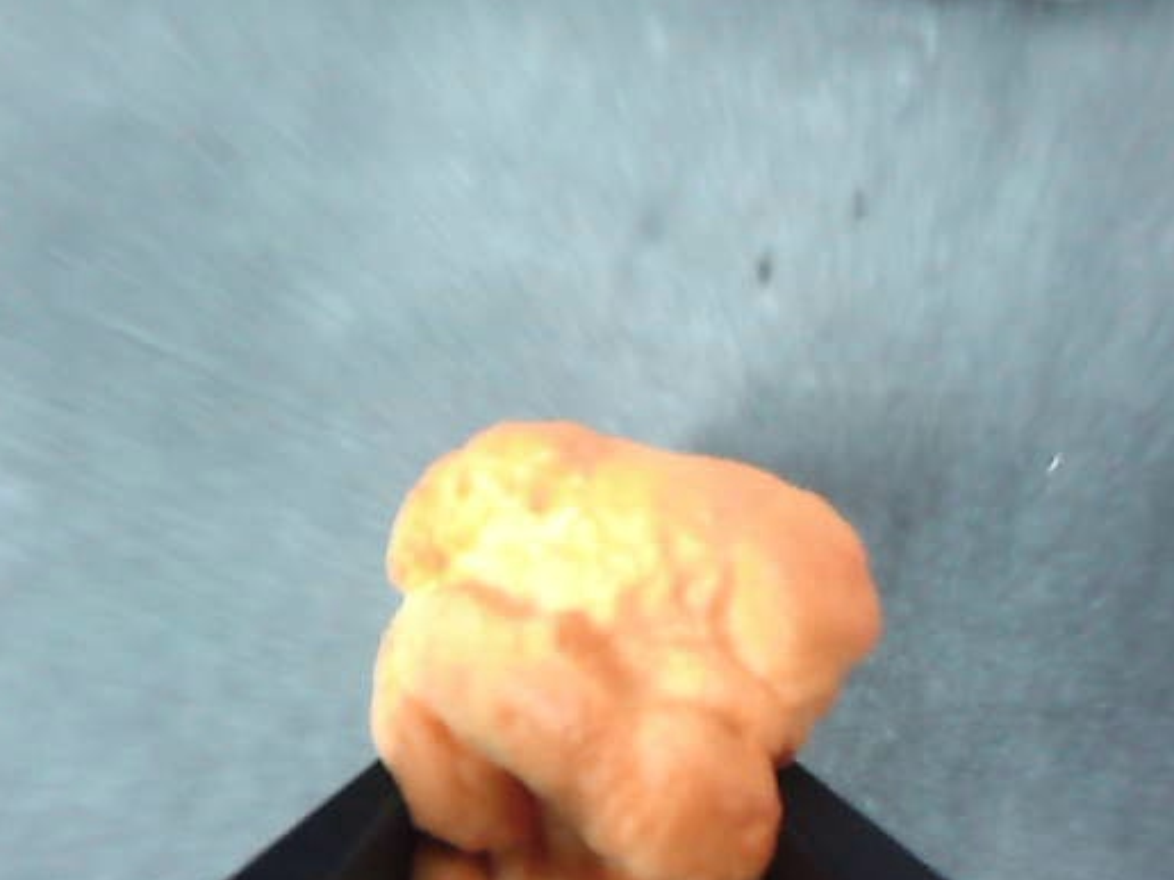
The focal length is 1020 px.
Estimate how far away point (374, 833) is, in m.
0.097
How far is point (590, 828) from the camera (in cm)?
8.7
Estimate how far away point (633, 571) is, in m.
0.094
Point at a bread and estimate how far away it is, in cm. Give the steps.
Position in the image: (608, 642)
Edges: (376, 745), (799, 745)
Apparent size = 799 - 376 = 423 px
Physical size: about 4.0 cm
Depth = focal length * physical size / apparent size = 1020 * 4.0 / 423 = 9.6 cm
